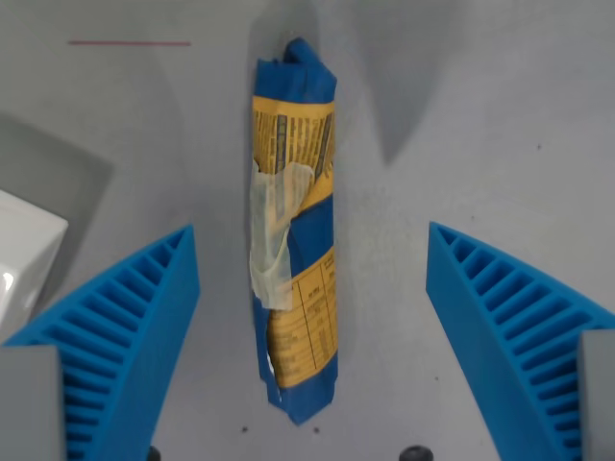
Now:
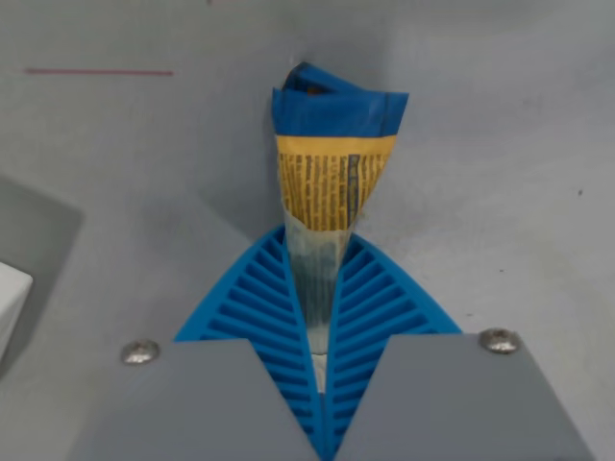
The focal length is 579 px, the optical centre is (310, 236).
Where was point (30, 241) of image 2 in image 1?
[66, 189]
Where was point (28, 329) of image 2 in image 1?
[63, 268]
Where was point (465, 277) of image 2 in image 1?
[439, 223]
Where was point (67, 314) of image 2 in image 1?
[97, 254]
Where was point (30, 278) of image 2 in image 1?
[65, 222]
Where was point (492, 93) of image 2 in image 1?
[459, 62]
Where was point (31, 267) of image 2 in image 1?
[67, 212]
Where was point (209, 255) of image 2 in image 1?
[219, 203]
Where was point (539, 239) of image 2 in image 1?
[502, 190]
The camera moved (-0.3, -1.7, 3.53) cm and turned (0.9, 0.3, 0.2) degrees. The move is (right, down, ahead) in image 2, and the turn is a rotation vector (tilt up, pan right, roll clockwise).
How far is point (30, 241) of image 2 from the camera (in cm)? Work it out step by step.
Same point in image 1: (66, 189)
Lens distortion: small
Corrected for the turn = (66, 189) rotated by (-0.9, -0.3, -0.2) degrees = (63, 199)
Shift in y = 199 − 241 = -42 px
Pixels from centre = 199 − 236 = -37 px
Depth = (focal length × move down − pixels from centre × move ahead) / shift = (579 × (-1.7) − (-37) × 3.53) / (-42) = (-984.3 − (-130.61)) / (-42) = -853.69 / (-42) = 20.3 cm
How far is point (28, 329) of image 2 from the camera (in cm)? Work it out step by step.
Same point in image 1: (63, 268)
Lens distortion: small
Corrected for the turn = (63, 268) rotated by (-0.9, -0.3, -0.2) degrees = (59, 278)
Shift in y = 278 − 329 = -51 px
Pixels from centre = 278 − 236 = 42 px
Depth = (focal length × move down − pixels from centre × move ahead) / shift = (579 × (-1.7) − 42 × 3.53) / (-51) = (-984.3 − 148.26) / (-51) = -1132.56 / (-51) = 22.2 cm
